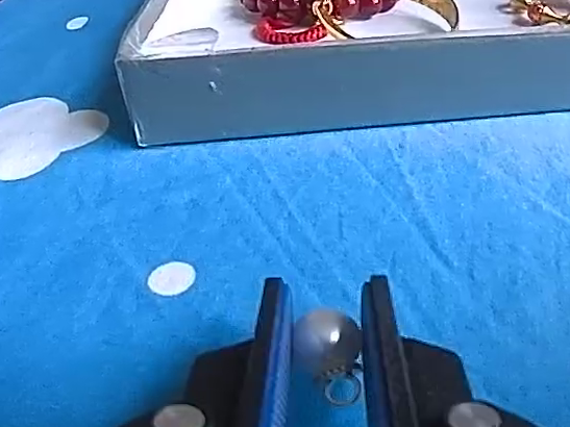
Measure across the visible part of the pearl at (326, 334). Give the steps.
True span ≈ 1.3 cm
Edge pixels: (326, 308), (326, 374)
Apparent span = 374 − 308 = 66 px
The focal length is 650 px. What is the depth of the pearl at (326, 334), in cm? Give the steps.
Depth = focal length × true span ÷ apparent span = 650 × 1.3 ÷ 66 = 12.8 cm
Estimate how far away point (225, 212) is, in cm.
18.3
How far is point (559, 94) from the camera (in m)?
0.210
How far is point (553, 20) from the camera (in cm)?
26.4
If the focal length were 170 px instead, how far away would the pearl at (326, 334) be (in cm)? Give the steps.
Depth = focal length × true span ÷ apparent span = 170 × 1.3 ÷ 66 = 3.3 cm
